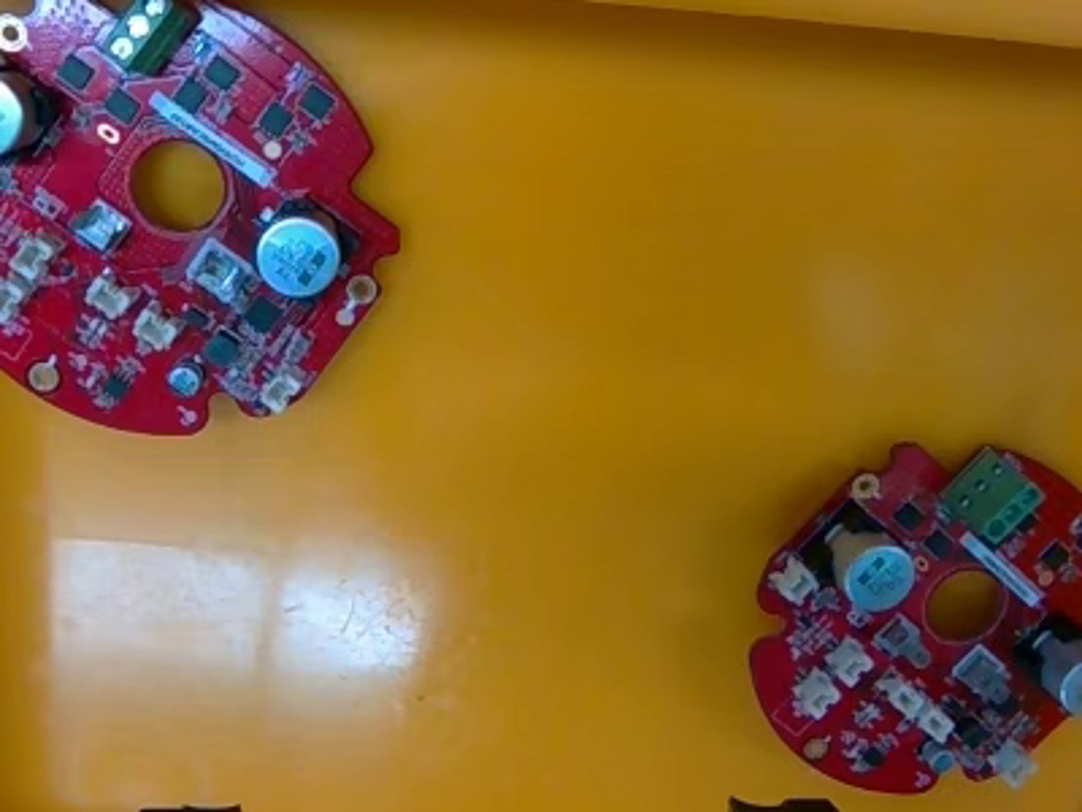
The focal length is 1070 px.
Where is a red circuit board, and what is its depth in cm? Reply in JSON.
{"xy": [1061, 553], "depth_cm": 24.8}
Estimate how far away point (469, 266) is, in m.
0.23
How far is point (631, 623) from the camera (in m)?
0.26
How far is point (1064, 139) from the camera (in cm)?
21.5
